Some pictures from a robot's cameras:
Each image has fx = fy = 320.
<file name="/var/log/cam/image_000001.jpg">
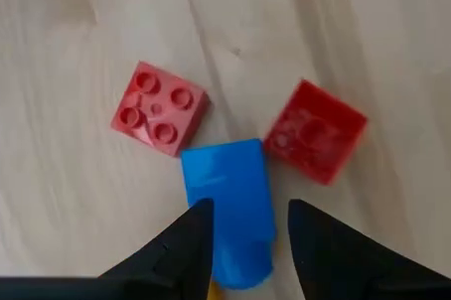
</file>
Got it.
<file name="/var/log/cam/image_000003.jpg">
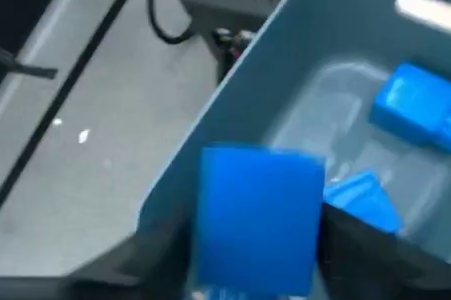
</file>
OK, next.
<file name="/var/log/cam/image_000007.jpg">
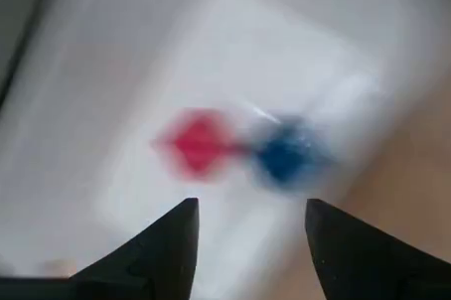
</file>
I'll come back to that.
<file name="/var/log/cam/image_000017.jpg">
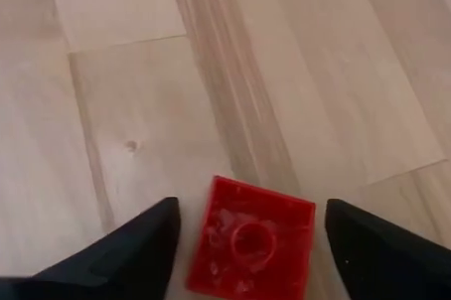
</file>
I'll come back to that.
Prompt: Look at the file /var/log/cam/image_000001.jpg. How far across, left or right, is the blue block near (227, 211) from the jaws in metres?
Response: 0.008 left

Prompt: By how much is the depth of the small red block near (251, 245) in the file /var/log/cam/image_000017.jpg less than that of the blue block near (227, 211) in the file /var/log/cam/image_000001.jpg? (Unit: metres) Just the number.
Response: 0.036

